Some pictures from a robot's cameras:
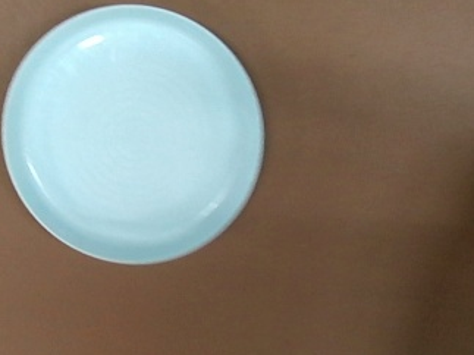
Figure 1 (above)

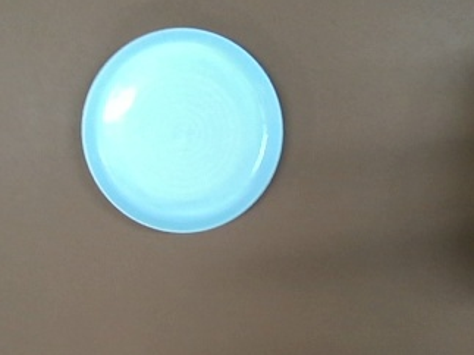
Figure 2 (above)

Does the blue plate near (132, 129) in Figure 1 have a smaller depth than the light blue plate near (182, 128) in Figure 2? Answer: yes
